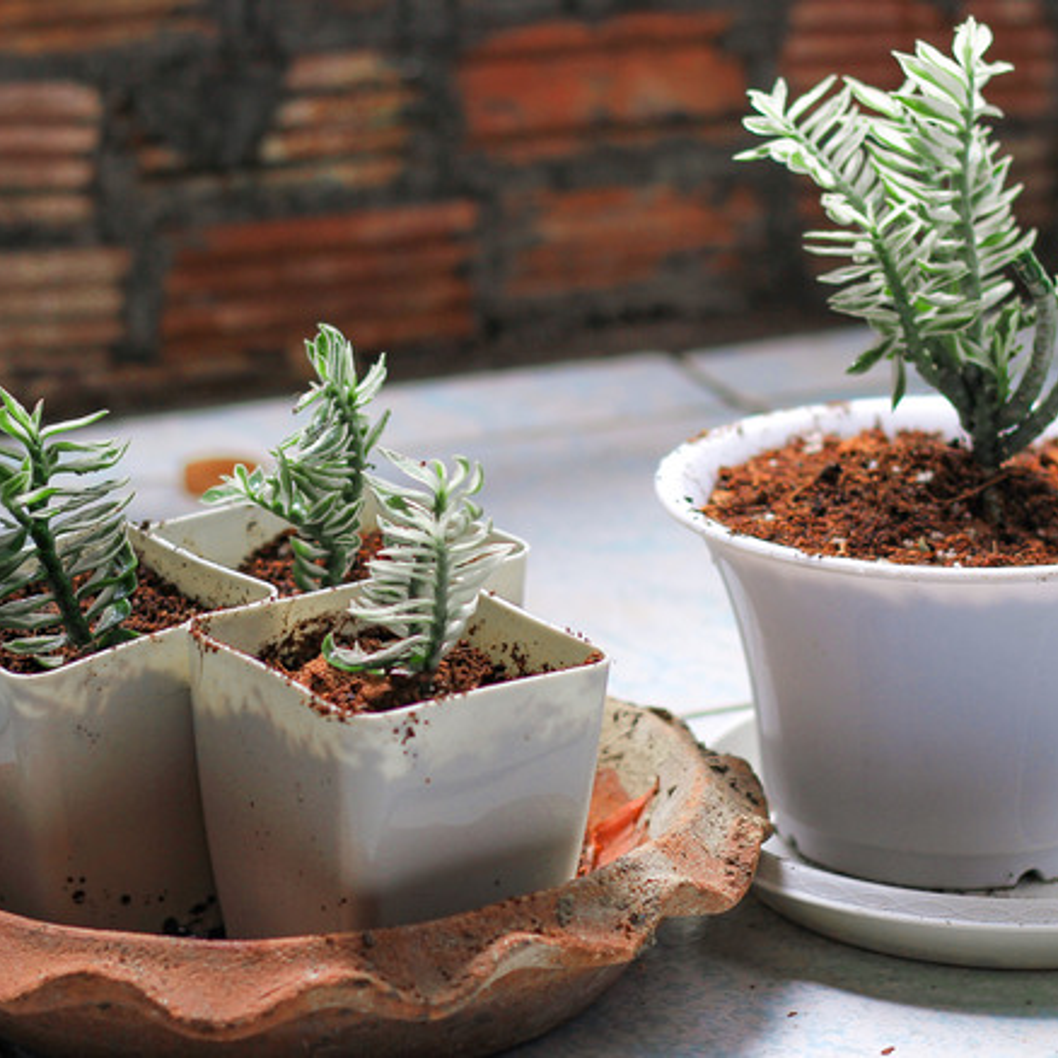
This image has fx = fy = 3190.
1. Work out how far the square white pot at 392,776 is from the camera's viewpoint.
[A] 177 mm [B] 283 mm [C] 724 mm [D] 453 mm
[C] 724 mm
2. Please tell me the depth of the glossy pot rim as seen from the camera.
[A] 875 mm [B] 1385 mm [C] 553 mm
[A] 875 mm
3. The white ceramic pot at 952,675 — depth?
[A] 398 mm [B] 1606 mm [C] 799 mm [D] 3226 mm
[C] 799 mm
